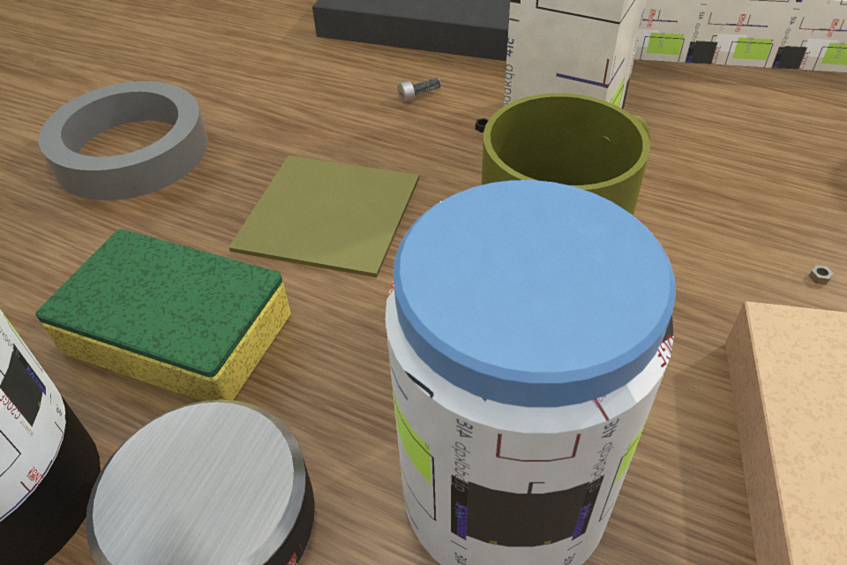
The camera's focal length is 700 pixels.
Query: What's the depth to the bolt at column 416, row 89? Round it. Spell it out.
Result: fifty-one centimetres
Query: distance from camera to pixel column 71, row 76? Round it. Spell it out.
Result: fifty-six centimetres
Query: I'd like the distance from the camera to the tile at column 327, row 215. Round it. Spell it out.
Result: forty-three centimetres
